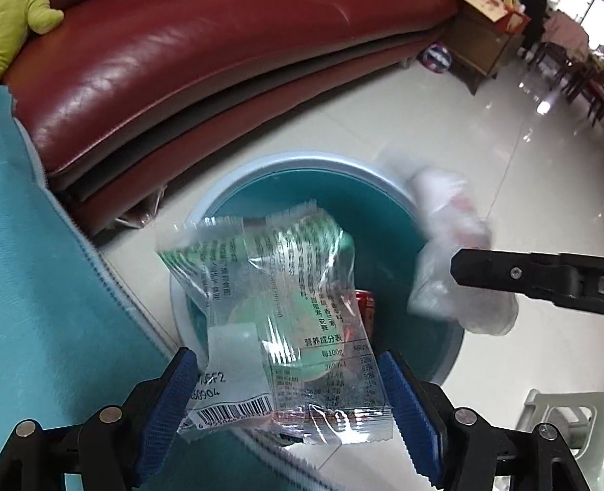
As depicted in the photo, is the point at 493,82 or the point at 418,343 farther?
the point at 493,82

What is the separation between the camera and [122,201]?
0.52 meters

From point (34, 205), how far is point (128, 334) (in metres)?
0.11

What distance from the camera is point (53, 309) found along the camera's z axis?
11.4 centimetres

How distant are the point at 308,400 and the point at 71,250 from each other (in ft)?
0.53

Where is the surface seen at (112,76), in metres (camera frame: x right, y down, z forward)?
(-0.263, -0.251, 0.342)

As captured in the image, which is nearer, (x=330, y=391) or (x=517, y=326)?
(x=330, y=391)

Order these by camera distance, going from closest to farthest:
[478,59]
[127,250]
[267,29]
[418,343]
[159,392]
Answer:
1. [159,392]
2. [418,343]
3. [267,29]
4. [127,250]
5. [478,59]

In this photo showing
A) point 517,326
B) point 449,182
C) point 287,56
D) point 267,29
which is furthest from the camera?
point 517,326

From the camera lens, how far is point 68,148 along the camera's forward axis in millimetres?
323

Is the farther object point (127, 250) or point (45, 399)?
point (127, 250)

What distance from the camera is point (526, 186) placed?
1.10 meters

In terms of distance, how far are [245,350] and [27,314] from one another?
10.9cm

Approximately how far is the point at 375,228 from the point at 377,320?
108 mm

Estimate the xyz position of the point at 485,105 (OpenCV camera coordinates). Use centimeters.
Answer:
(99.4, -77.9, 137.1)

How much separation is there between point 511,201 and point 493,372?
0.68m

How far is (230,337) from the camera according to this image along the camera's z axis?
0.13 m

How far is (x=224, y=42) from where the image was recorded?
1.452 feet

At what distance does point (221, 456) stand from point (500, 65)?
6.460ft

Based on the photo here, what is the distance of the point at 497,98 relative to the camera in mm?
1493

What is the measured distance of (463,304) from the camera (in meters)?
0.15

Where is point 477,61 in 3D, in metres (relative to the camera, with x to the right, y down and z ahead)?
(0.898, -0.960, 1.220)

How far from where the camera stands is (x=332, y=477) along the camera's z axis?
0.50 metres
